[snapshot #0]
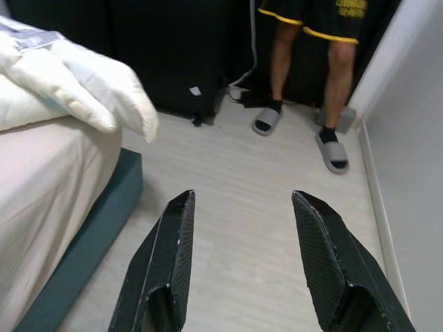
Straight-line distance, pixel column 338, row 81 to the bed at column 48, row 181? 42.1 inches
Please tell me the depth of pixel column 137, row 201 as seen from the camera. 38.6 inches
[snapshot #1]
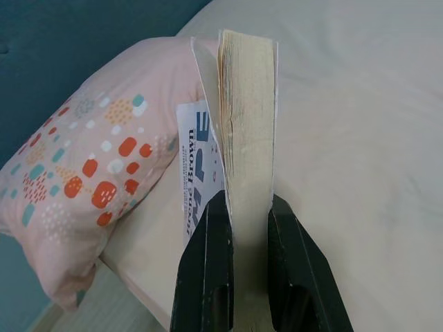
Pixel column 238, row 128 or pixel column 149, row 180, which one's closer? pixel column 238, row 128
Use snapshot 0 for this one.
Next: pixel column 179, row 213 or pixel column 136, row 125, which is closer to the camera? pixel column 179, row 213
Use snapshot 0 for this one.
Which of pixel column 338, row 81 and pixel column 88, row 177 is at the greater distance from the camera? pixel column 338, row 81
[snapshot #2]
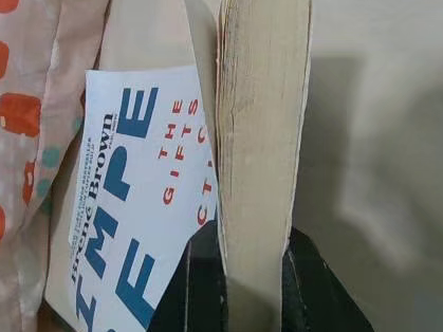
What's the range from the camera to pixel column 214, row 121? 3.3 inches
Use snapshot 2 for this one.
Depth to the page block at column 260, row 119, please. 3.3 inches
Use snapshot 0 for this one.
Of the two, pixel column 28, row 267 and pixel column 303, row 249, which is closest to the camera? pixel column 303, row 249
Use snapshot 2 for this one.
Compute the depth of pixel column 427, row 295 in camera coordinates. 4.3 inches
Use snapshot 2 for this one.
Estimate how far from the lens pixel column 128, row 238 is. 6.9 inches
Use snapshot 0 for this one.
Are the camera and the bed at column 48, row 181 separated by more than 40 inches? no
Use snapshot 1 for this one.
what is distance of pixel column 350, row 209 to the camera 14.4 inches
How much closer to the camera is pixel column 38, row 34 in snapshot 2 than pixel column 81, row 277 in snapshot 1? 9.4 inches
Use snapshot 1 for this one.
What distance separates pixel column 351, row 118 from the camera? 17.7 inches
